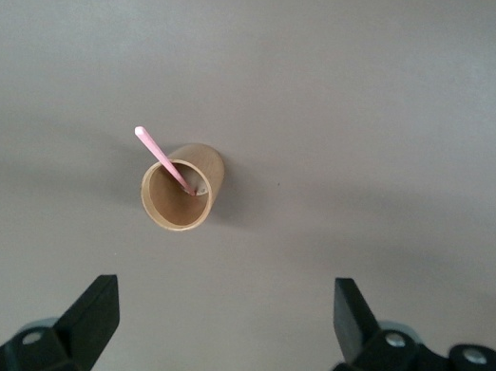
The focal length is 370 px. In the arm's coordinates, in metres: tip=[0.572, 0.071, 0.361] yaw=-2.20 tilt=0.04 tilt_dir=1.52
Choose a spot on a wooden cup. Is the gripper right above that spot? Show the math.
Wooden cup: at (179, 212)
Going straight down, the gripper lands at: (253, 158)
Gap right in the picture ~ -0.090 m
Gap up in the picture ~ -0.053 m
Picture right, in the arm's axes = (cos(yaw), sin(yaw)) = (cos(-2.20), sin(-2.20)) = (-0.589, -0.808)
Picture up, in the arm's axes = (-sin(yaw), cos(yaw)) = (0.808, -0.589)
Move = gap right * picture right + gap up * picture up = -0.090 * (-0.589, -0.808) + (-0.053) * (0.808, -0.589) = (0.010, 0.104) m
Goal = tip + move = (0.572, 0.071) + (0.010, 0.104) = (0.582, 0.175) m
Length of the move = sqrt(0.010**2 + 0.104**2) = 0.104 m
Lined up (within 0.02 m)? 0.104 >= 0.02, so no
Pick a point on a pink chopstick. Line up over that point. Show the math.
Pink chopstick: at (144, 137)
Going straight down, the gripper lands at: (253, 158)
Gap right in the picture ~ -0.088 m
Gap up in the picture ~ 0.051 m
Picture right, in the arm's axes = (cos(yaw), sin(yaw)) = (cos(-2.20), sin(-2.20)) = (-0.589, -0.808)
Picture up, in the arm's axes = (-sin(yaw), cos(yaw)) = (0.808, -0.589)
Move = gap right * picture right + gap up * picture up = -0.088 * (-0.589, -0.808) + 0.051 * (0.808, -0.589) = (0.093, 0.041) m
Goal = tip + move = (0.572, 0.071) + (0.093, 0.041) = (0.665, 0.112) m
Length of the move = sqrt(0.093**2 + 0.041**2) = 0.102 m
Lined up already (within 0.02 m)? 0.102 >= 0.02, so no
